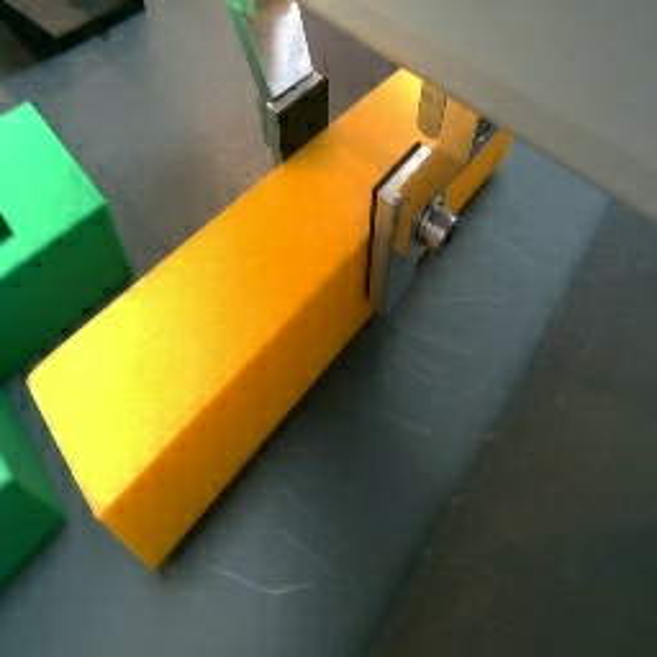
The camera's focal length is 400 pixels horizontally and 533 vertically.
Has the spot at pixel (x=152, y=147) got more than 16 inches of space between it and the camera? No
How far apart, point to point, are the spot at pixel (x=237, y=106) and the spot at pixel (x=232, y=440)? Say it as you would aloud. Six inches
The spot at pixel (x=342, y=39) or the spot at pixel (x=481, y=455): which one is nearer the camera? The spot at pixel (x=481, y=455)
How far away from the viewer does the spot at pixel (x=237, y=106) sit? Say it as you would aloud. Eight inches
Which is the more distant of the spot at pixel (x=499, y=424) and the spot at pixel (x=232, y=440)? The spot at pixel (x=499, y=424)
